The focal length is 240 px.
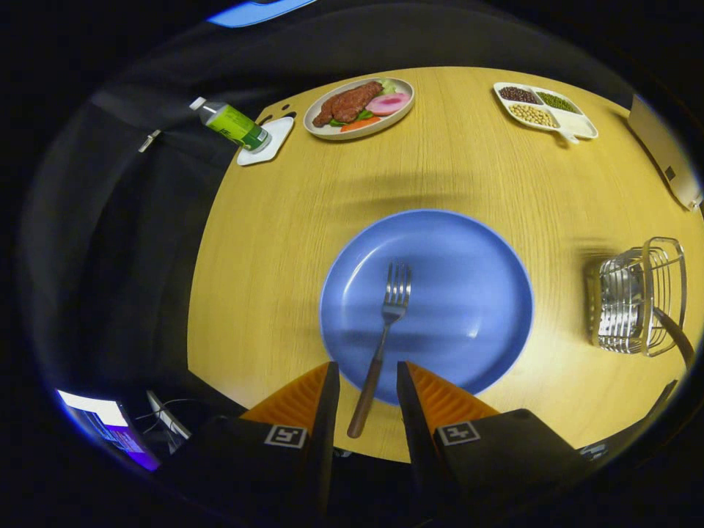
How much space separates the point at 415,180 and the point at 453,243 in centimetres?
10.6

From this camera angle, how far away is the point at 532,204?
199mm

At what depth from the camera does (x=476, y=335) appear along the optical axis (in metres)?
0.19

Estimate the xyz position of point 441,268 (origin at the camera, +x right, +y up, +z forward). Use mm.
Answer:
(86, -4, 223)

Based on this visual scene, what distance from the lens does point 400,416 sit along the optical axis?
0.21m

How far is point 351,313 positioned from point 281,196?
0.24 metres

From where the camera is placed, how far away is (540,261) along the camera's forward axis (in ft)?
0.61

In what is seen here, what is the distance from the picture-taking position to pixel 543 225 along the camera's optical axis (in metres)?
0.19

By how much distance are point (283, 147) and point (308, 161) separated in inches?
4.07

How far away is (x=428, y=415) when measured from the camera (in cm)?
7.8

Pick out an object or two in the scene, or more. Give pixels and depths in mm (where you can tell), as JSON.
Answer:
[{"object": "blue plate", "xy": [472, 294], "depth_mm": 204}, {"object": "green bottle", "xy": [232, 123], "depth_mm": 335}, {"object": "wire cutlery holder", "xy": [637, 297]}, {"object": "white box", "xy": [666, 154]}, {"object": "fork", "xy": [386, 334], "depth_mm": 228}, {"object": "wooden table", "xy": [273, 257], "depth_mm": 330}]

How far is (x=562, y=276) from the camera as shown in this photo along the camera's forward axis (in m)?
0.17

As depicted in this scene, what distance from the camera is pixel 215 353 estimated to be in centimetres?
35.3

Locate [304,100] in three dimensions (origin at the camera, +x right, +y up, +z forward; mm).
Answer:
(-126, 469, 455)

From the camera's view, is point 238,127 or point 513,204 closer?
point 513,204

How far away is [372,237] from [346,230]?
53mm

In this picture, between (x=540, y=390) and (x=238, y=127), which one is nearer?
(x=540, y=390)

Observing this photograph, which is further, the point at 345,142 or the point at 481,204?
the point at 345,142
